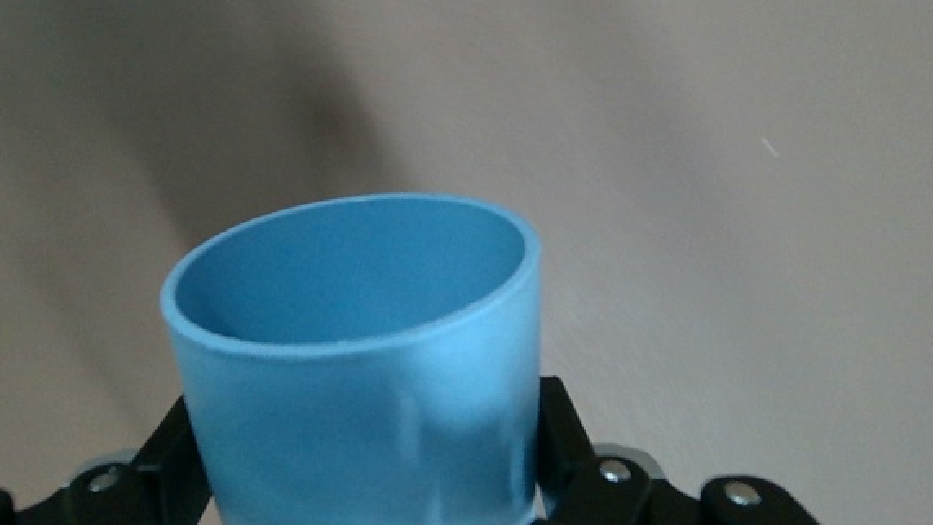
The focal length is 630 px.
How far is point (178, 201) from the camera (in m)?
0.264
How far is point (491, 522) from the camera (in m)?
0.133
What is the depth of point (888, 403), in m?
0.281
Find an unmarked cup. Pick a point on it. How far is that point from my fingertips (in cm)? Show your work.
Where the fingertips would meet: at (378, 398), depth: about 16.4 cm
Unmarked cup: at (367, 431), depth: about 11.7 cm
Forward = object depth - fingertip depth = 11.7 - 16.4 = -4.7 cm
Right of the fingertips: about 0.1 cm
Down from the fingertips: about -1.1 cm
Total distance = sqrt(forward^2 + right^2 + down^2) = sqrt((-4.7)^2 + 0.1^2 + (-1.1)^2) = 4.8 cm
